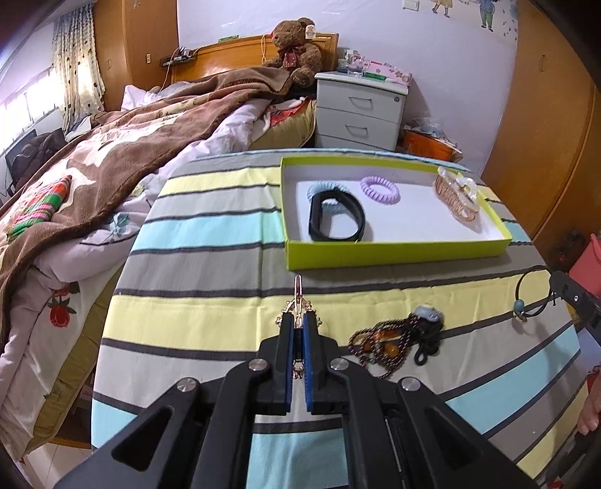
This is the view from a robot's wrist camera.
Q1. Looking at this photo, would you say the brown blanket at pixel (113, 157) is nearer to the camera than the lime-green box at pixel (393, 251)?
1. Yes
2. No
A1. 2. No

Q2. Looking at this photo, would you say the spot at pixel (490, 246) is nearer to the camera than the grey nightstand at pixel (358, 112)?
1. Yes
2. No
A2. 1. Yes

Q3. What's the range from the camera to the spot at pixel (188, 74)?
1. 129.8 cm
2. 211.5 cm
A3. 1. 129.8 cm

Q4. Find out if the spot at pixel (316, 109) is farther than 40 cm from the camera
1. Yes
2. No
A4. 1. Yes

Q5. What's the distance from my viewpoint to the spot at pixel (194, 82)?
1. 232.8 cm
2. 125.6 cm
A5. 2. 125.6 cm

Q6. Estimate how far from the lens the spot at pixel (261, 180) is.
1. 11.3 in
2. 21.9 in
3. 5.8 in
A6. 1. 11.3 in

